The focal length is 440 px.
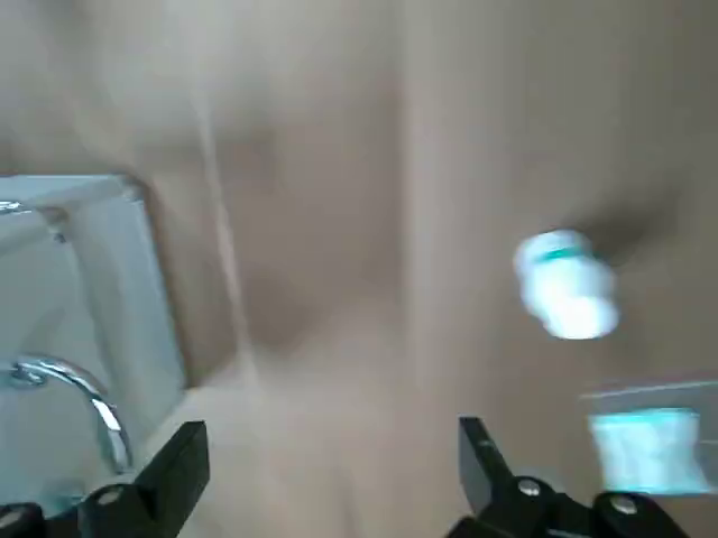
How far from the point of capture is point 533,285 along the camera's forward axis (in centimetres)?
28.9

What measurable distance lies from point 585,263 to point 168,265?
0.37m

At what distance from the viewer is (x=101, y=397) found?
247 mm

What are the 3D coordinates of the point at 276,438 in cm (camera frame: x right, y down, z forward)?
(-9.4, 18.9, 48.6)

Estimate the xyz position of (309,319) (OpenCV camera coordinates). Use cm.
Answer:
(-4.9, 4.7, 41.3)

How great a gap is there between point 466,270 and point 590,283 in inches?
4.22

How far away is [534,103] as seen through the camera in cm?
29.9

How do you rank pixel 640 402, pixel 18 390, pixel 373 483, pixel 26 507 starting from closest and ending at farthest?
pixel 26 507
pixel 18 390
pixel 640 402
pixel 373 483

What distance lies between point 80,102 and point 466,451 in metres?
0.43

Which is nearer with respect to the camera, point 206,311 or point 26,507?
point 26,507

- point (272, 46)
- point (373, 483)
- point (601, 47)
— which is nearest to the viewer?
point (601, 47)

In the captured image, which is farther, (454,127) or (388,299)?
(388,299)

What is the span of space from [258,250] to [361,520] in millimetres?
342

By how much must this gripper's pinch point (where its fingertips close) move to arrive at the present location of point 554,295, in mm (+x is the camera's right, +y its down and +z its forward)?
(126, -40, 107)

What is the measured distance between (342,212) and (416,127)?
0.298 feet

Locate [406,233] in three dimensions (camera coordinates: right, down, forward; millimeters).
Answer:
(38, -31, 357)

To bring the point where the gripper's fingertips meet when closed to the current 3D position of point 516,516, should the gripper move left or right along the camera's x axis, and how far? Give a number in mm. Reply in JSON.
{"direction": "right", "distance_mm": 40}

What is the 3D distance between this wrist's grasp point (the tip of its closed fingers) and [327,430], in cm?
32.9

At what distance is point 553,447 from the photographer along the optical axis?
40.3 cm

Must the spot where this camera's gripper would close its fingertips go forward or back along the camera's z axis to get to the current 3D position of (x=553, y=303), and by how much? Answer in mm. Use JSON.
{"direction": "forward", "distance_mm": 107}

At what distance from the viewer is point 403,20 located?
0.30m

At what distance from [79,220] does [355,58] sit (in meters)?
0.24

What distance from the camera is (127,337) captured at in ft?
1.28

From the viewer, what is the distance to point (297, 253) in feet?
1.28

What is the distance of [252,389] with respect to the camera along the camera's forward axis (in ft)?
1.53

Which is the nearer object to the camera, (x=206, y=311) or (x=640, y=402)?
(x=640, y=402)

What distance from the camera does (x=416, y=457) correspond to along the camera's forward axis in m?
0.45
